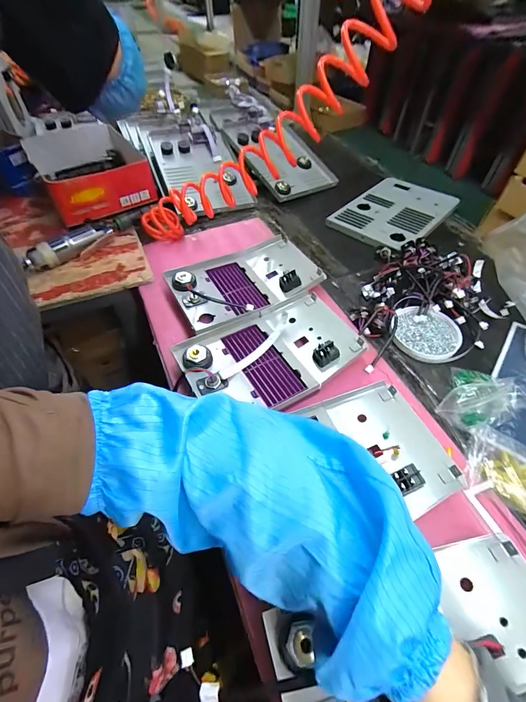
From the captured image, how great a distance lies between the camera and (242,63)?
1.908 metres

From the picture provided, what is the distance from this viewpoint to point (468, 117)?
0.800 m

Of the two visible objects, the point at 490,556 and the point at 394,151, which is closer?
the point at 490,556

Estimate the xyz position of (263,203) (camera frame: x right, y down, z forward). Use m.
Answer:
(0.002, -0.350, 0.779)

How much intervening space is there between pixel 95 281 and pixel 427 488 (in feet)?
1.940

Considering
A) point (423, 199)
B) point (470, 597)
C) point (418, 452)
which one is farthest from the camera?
point (423, 199)

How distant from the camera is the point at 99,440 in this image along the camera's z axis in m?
0.198

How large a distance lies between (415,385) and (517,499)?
160 mm

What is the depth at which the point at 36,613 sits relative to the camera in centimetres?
20.6

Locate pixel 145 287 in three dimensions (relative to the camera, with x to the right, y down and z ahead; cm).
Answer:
(-20.9, -11.2, 58.3)

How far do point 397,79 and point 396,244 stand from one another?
70.9cm

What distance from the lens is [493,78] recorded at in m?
0.714

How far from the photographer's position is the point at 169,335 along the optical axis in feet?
1.667

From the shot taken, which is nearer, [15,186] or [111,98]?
[111,98]

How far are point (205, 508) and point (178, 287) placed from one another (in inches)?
15.66

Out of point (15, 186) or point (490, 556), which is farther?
point (15, 186)

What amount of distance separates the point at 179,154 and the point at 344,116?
2.591 ft

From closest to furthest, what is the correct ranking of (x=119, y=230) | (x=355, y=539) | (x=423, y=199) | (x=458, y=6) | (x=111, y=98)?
1. (x=355, y=539)
2. (x=111, y=98)
3. (x=119, y=230)
4. (x=423, y=199)
5. (x=458, y=6)

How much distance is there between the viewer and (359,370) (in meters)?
0.455

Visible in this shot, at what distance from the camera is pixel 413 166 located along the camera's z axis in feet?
3.335

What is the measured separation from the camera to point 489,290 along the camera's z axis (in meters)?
0.579

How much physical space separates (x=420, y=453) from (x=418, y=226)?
512 mm

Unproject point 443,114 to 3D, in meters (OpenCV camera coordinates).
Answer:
(0.467, -0.610, 0.848)
